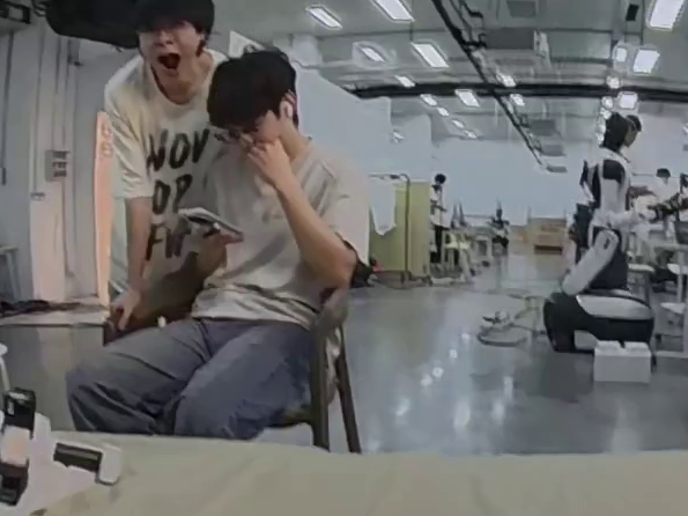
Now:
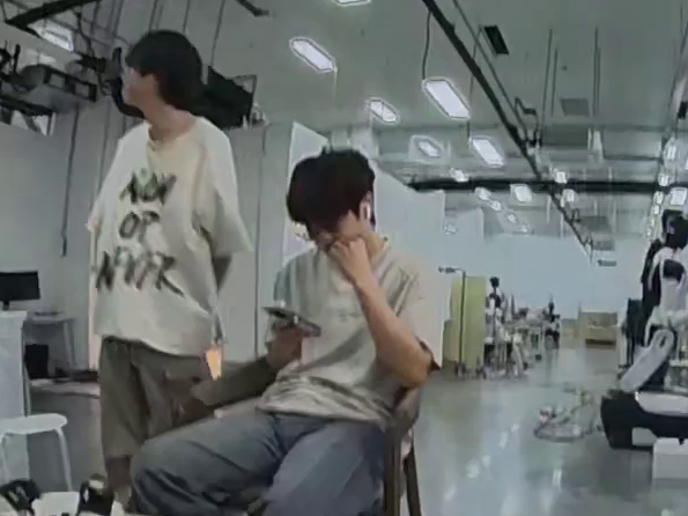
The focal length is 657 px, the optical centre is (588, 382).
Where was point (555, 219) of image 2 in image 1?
[503, 124]
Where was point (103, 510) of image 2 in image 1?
[27, 423]
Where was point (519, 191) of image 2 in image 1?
[465, 96]
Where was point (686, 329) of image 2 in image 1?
[630, 232]
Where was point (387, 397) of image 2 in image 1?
[313, 298]
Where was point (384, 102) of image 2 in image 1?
[325, 7]
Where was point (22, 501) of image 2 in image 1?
out of view
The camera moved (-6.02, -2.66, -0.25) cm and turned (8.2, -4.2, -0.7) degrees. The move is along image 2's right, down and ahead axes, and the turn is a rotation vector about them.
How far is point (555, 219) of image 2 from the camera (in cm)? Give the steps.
In image 1: (503, 124)
Lens distortion: too large to triangulate
Estimated depth: about 775.3 cm
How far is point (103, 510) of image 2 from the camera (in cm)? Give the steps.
In image 1: (27, 423)
Lens distortion: too large to triangulate
Estimated depth: about 73.9 cm
